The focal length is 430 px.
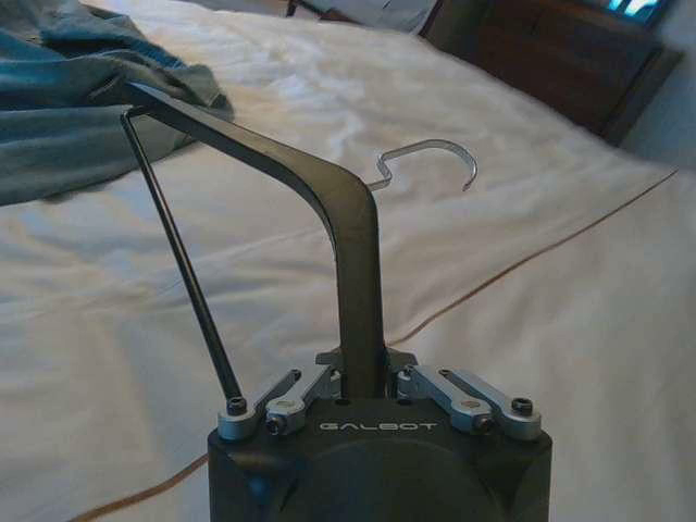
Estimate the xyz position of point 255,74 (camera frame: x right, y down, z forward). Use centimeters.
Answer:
(-19.2, -41.5, 92.7)

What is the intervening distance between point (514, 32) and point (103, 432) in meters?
3.277

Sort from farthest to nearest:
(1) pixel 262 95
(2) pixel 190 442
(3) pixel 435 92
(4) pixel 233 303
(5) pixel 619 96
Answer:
(5) pixel 619 96
(3) pixel 435 92
(1) pixel 262 95
(4) pixel 233 303
(2) pixel 190 442

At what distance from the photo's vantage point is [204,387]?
31.1cm

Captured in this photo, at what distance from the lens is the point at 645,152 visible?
2802 mm

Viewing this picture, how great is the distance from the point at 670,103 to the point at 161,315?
3.364 m

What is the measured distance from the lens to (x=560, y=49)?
2.622 meters

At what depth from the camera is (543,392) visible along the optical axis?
337 mm

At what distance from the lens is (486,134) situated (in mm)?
1068

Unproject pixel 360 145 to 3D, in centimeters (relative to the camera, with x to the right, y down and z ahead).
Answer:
(3.1, -20.6, 74.0)

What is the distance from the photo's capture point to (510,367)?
352mm

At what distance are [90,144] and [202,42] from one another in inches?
23.82

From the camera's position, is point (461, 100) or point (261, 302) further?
point (461, 100)

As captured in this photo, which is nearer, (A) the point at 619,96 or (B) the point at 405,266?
(B) the point at 405,266

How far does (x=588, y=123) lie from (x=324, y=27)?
198.6cm

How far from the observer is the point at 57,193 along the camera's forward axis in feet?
1.541

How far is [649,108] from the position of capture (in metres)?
2.743

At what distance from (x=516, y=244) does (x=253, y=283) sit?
0.320 m

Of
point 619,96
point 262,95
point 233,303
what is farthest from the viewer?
point 619,96

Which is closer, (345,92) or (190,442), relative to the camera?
(190,442)

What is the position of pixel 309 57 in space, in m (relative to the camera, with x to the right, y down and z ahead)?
(-0.086, -0.530, 1.086)

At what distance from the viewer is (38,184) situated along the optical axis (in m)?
0.460

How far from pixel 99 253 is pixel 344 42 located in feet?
3.971
